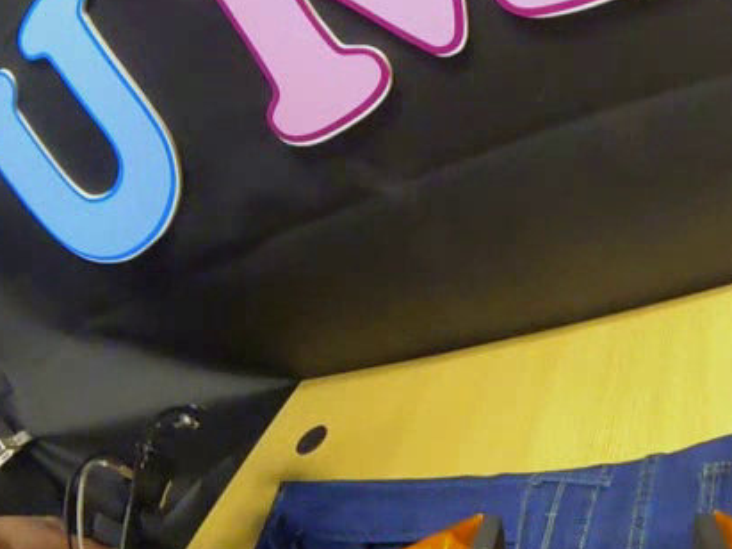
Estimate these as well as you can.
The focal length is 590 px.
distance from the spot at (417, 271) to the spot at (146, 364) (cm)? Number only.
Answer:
45.9
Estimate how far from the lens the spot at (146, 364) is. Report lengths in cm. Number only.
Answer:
76.8
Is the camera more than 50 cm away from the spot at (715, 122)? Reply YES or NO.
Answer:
NO
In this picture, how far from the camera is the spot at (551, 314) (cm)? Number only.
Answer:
52.7
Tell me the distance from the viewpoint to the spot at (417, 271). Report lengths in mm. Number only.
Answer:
541
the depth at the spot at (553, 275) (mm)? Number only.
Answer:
491
